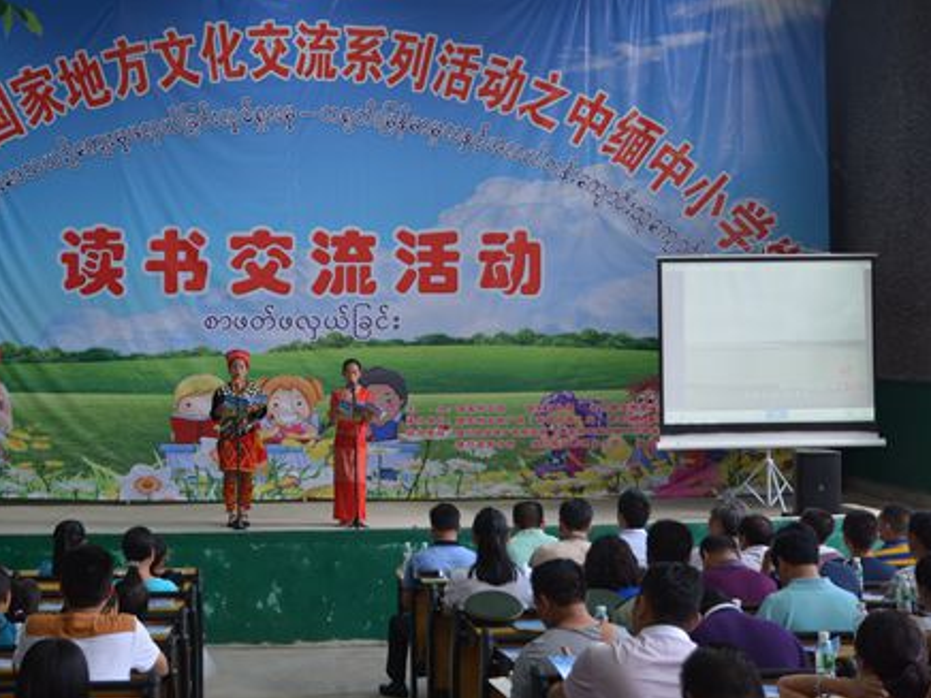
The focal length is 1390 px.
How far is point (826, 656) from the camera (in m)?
4.418
